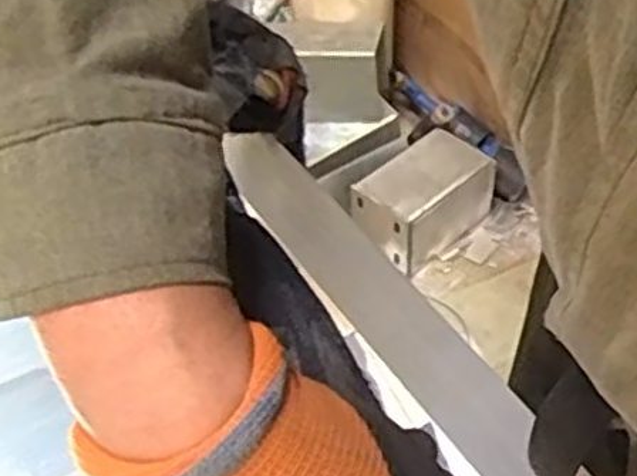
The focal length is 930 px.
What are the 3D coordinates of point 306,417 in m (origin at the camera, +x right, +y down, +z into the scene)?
(-0.003, 0.050, 0.256)

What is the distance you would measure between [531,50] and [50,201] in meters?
0.136

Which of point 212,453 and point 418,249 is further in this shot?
point 418,249

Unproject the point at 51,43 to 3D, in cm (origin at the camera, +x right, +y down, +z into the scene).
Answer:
(-7.0, -5.1, 26.5)

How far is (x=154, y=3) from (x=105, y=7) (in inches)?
0.56

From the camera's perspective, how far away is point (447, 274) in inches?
66.59

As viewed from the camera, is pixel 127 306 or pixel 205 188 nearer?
pixel 127 306

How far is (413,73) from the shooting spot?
196.6 cm

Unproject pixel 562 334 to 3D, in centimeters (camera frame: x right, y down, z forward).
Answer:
(7.8, 3.1, 28.9)

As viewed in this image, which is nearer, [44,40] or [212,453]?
[212,453]

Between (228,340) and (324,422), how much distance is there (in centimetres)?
3.6

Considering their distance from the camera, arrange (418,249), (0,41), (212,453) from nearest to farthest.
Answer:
(212,453)
(0,41)
(418,249)

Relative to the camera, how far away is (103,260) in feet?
0.824

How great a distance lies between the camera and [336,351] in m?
0.327

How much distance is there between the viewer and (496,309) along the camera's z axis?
1623 mm

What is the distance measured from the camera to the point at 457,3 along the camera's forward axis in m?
1.807

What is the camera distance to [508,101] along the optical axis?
0.926 ft

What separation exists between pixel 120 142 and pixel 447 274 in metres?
1.463

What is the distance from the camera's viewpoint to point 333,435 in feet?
0.846

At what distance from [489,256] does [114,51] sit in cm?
149.9

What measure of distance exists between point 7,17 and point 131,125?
0.138ft

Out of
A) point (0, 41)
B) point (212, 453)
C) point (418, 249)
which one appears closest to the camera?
point (212, 453)

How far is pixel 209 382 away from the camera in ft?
0.813
